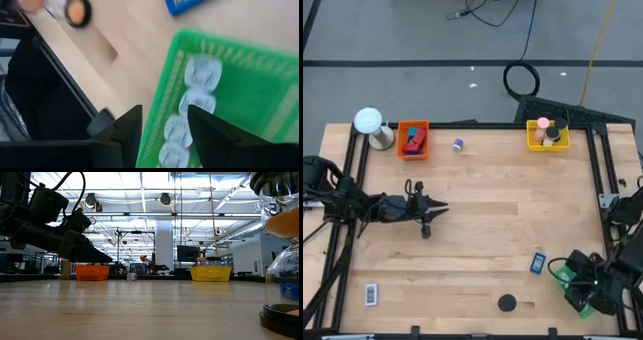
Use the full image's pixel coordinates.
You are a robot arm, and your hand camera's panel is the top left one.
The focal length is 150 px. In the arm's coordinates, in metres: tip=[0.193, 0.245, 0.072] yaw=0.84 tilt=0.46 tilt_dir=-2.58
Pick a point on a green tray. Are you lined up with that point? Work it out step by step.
Green tray: at (243, 88)
Going straight down, the gripper lands at: (187, 88)
Offset right in the image ≈ 0.056 m
Offset up in the image ≈ 0.005 m
Image right, in the arm's axes = (cos(yaw), sin(yaw)) = (cos(0.84), sin(0.84)) = (0.667, 0.745)
Image up, in the arm's axes = (-sin(yaw), cos(yaw)) = (-0.745, 0.667)
Move = offset right × image right + offset up × image up = 0.056 × (0.667, 0.745) + 0.005 × (-0.745, 0.667) = (0.034, 0.045) m
Goal = tip + move = (0.193, 0.245) + (0.034, 0.045) = (0.227, 0.290) m
Length of the move = √(0.034² + 0.045²) = 0.056 m
Lined up (within 0.02 m)? 0.056 ≥ 0.02, so no
